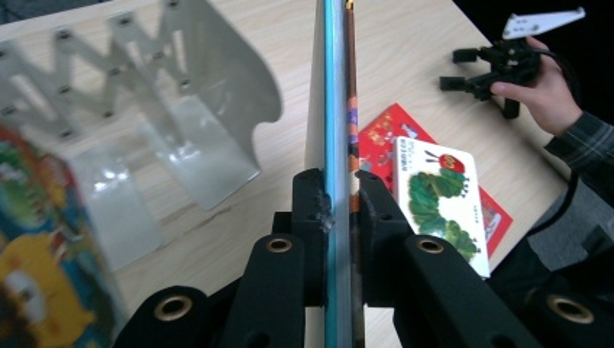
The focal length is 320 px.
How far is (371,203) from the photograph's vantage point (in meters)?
0.09

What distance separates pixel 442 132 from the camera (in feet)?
1.64

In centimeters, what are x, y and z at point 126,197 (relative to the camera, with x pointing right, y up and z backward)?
(-19.8, -2.6, -34.4)

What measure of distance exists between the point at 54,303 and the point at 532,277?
2.011ft

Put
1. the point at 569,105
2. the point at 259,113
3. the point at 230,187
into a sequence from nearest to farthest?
the point at 259,113 < the point at 230,187 < the point at 569,105

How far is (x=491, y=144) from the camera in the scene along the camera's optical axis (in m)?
0.52

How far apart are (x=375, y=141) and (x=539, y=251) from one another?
4.164 feet

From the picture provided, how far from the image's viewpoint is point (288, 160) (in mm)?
413

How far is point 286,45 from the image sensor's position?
48.4cm

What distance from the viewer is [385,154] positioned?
1.457 feet

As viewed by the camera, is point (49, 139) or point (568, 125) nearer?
point (49, 139)

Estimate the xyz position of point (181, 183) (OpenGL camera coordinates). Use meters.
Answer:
(-0.146, -0.010, -0.366)

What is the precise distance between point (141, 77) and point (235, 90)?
0.09m

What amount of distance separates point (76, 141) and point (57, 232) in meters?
0.13

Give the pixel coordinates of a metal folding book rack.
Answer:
(180,109)

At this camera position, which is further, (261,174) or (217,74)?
(261,174)

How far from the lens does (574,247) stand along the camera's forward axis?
4.443 ft

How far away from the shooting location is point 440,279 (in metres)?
0.06
